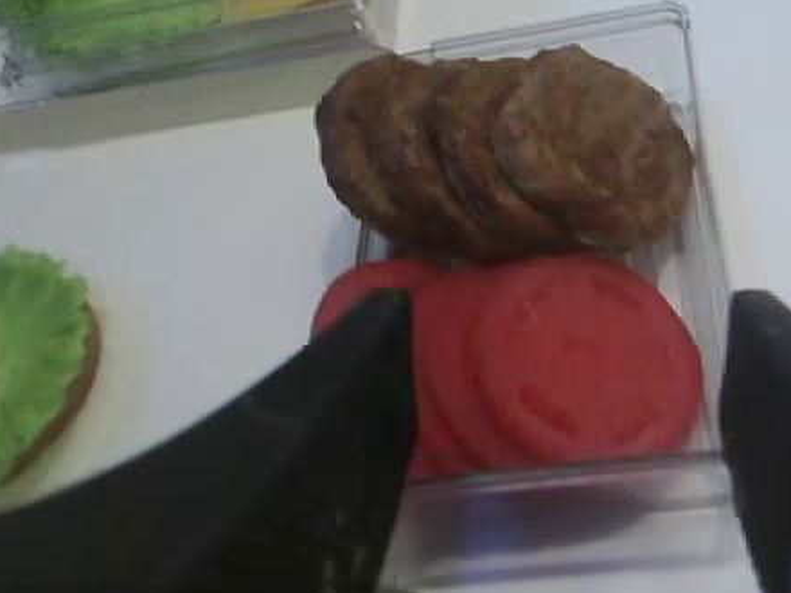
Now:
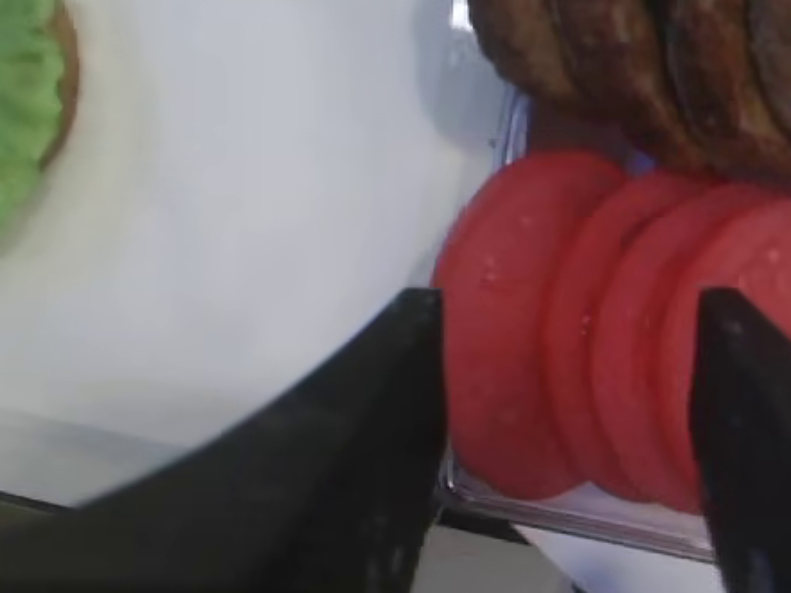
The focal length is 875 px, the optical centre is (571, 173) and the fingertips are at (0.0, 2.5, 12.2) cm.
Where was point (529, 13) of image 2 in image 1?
[359, 164]
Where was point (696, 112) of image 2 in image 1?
[472, 202]
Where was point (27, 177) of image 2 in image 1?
[56, 401]
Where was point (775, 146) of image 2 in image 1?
[525, 211]
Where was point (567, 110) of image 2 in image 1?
[396, 226]
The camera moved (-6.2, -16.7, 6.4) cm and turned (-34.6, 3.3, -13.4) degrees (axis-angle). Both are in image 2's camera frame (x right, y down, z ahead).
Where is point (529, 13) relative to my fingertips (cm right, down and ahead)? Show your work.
Same point in image 1: (359, 164)
Lens distortion: small
Without the rotation = (359, 164) rotated by (34.6, -3.3, 13.4) degrees = (328, -522)
Shift in y = -522 − 13 = -535 px
Pixels from centre = -522 − 173 = -695 px
Depth = (focal length × move down − pixels from centre × move ahead) ÷ shift = (875 × (-16.7) − (-695) × 6.4) ÷ (-535) = (-14612.5 − (-4448)) ÷ (-535) = -10164.5 ÷ (-535) = 19.0 cm
Right of the camera = (x − centre x) × depth ÷ focal length = (529 − 571) × 19.0 ÷ 875 = -0.9 cm
Down from the camera = (y − centre y) × depth ÷ focal length = (13 − 173) × 19.0 ÷ 875 = -3.5 cm
Offset = (right, down, depth) − fingertips = (-0.9, -3.5, 19.0) − (0.0, 2.5, 12.2) = (-0.9, -6.0, 6.8) cm
If I closed now, would that point be between the fingertips? no
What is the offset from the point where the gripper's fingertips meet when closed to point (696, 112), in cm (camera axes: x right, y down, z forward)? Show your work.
Same point in image 1: (472, 202)
Lens distortion: small
Without the rotation = (472, 202) rotated by (34.6, -3.3, 13.4) degrees = (462, -425)
Shift in y = -425 − 112 = -537 px
Pixels from centre = -425 − 173 = -598 px
Depth = (focal length × move down − pixels from centre × move ahead) ÷ shift = (875 × (-16.7) − (-598) × 6.4) ÷ (-537) = (-14612.5 − (-3827.2)) ÷ (-537) = -10785.3 ÷ (-537) = 20.1 cm
Right of the camera = (x − centre x) × depth ÷ focal length = (696 − 571) × 20.1 ÷ 875 = 2.9 cm
Down from the camera = (y − centre y) × depth ÷ focal length = (112 − 173) × 20.1 ÷ 875 = -1.4 cm
Offset = (right, down, depth) − fingertips = (2.9, -1.4, 20.1) − (0.0, 2.5, 12.2) = (2.9, -3.9, 7.9) cm
If I closed now, would that point be between the fingertips? no
